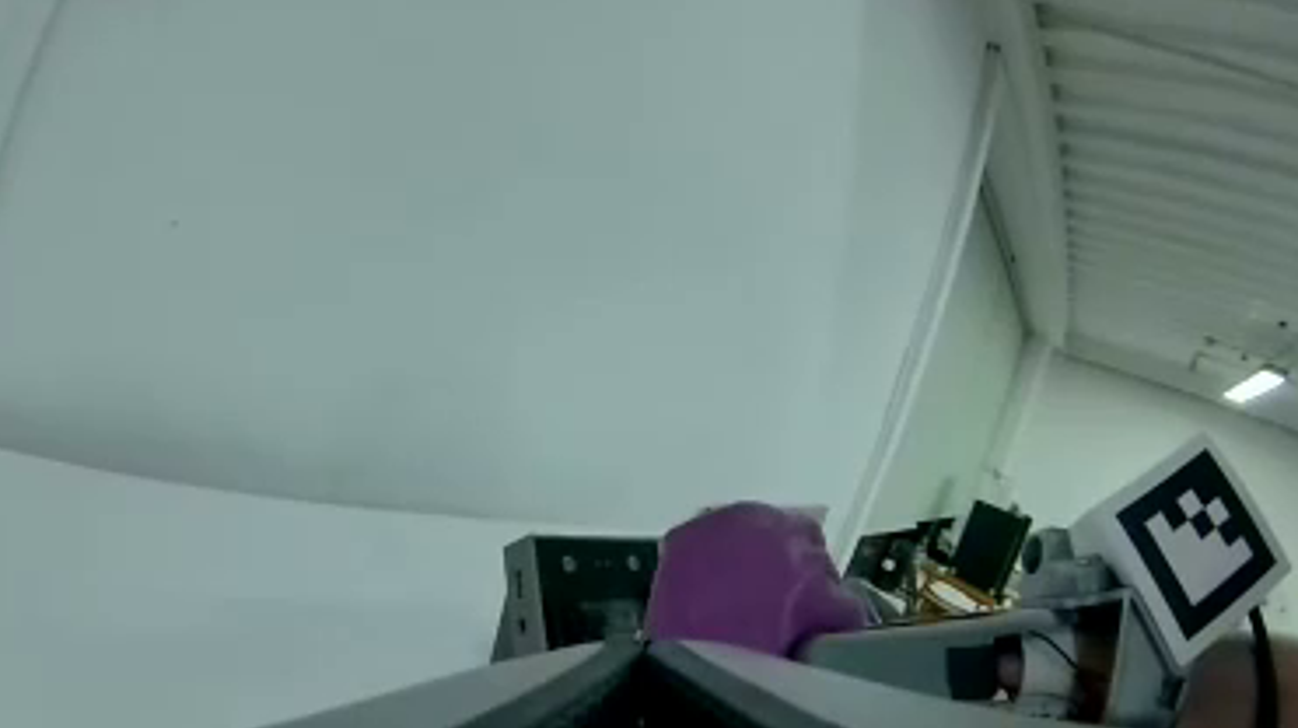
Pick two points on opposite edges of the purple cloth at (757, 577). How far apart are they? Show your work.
True span ~ 8.4 cm
Edges: (657, 564), (852, 591)
Apparent span = sqrt((852 - 657)**2 + (591 - 564)**2) = 197 px
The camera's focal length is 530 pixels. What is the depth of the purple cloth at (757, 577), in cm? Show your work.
Depth = focal length * true span / apparent span = 530 * 8.4 / 197 = 22.6 cm
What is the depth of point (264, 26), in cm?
36.2
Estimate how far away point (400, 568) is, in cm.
39.5
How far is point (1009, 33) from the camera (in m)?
1.405
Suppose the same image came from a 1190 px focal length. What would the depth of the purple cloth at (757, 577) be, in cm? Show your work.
Depth = focal length * true span / apparent span = 1190 * 8.4 / 197 = 50.7 cm
